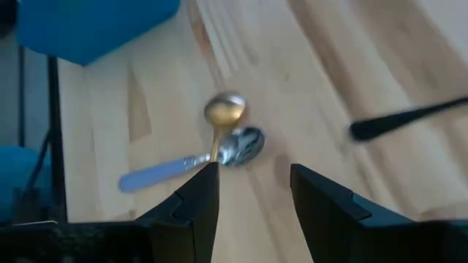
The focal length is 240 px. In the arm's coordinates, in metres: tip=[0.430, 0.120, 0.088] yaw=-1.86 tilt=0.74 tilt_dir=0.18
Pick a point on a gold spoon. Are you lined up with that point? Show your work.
Gold spoon: at (224, 109)
Where the gripper would land if lowered straight down: (296, 185)
Gap right in the image ≈ -0.061 m
Gap up in the image ≈ 0.072 m
Image right, in the arm's axes = (cos(yaw), sin(yaw)) = (cos(-1.86), sin(-1.86)) = (-0.285, -0.958)
Image up, in the arm's axes = (-sin(yaw), cos(yaw)) = (0.958, -0.285)
Move = gap right × image right + gap up × image up = -0.061 × (-0.285, -0.958) + 0.072 × (0.958, -0.285) = (0.086, 0.038) m
New position = tip + move = (0.430, 0.120) + (0.086, 0.038) = (0.516, 0.158) m
Distance to move = √(0.086² + 0.038²) = 0.094 m
Lined up (within 0.02 m)? 0.094 ≥ 0.02, so no
